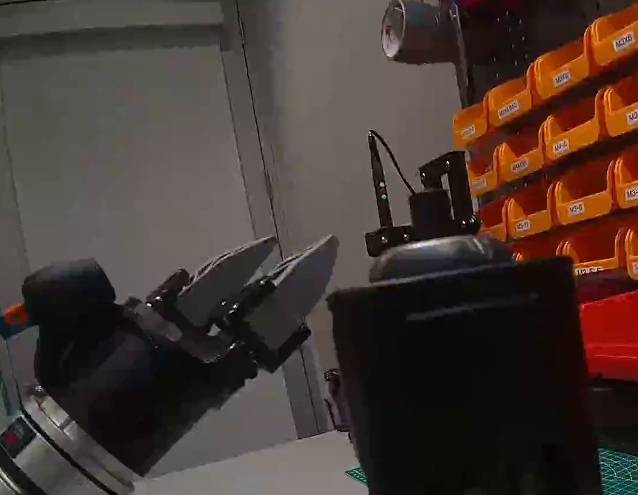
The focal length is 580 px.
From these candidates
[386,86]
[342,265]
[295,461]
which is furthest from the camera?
[342,265]

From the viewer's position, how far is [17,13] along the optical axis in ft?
7.546

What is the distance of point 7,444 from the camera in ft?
1.035

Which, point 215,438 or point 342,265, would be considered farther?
point 215,438

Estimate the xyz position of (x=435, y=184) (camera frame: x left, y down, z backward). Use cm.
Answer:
(-16.1, -9.6, -83.3)

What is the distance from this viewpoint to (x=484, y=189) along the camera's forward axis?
31.80 inches

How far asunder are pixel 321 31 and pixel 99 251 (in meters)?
1.148

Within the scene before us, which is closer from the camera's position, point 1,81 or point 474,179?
point 474,179

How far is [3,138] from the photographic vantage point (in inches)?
88.65

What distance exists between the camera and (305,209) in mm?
2228

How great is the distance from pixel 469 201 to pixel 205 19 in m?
1.983

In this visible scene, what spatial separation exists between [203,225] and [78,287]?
6.850 ft

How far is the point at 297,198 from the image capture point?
2.308m

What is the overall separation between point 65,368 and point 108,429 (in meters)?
0.043

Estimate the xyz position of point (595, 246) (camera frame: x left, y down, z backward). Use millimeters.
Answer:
(-321, -11, -636)

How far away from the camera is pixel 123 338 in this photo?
353 millimetres

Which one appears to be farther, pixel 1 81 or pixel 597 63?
pixel 1 81

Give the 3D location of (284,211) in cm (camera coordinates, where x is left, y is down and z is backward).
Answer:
(14.9, -15.1, -247.6)

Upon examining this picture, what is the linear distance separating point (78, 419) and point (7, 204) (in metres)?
2.160

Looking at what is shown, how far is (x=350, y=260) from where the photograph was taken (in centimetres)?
188.4

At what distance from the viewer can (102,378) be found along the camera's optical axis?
0.336 m

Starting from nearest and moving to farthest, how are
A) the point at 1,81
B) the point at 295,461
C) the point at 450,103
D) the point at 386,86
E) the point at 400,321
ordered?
the point at 400,321 < the point at 295,461 < the point at 450,103 < the point at 386,86 < the point at 1,81

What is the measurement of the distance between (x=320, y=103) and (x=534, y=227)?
1.334 m
